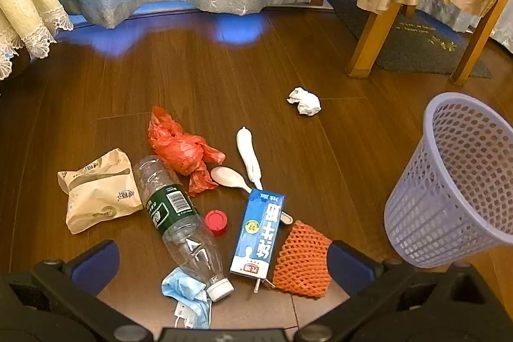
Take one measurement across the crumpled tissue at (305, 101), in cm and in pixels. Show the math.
Real span ≈ 6.3 cm
Opposite edges: (294, 89), (316, 114)
Apparent span = √((316 - 294)² + (114 - 89)²) = 33 px
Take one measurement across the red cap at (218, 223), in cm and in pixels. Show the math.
Real span ≈ 3.8 cm
Opposite edges: (208, 212), (225, 231)
Apparent span = √((225 - 208)² + (231 - 212)²) = 25 px
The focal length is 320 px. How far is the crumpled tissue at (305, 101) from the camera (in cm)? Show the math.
Depth = focal length · real span / apparent span = 320 · 6.3 / 33 = 61.1 cm
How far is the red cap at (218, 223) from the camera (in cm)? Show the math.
Depth = focal length · real span / apparent span = 320 · 3.8 / 25 = 48.6 cm
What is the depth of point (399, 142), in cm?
57.9
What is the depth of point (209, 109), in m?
0.595
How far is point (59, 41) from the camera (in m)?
0.713
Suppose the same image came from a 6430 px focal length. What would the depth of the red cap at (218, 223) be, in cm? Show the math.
Depth = focal length · real span / apparent span = 6430 · 3.8 / 25 = 977.4 cm
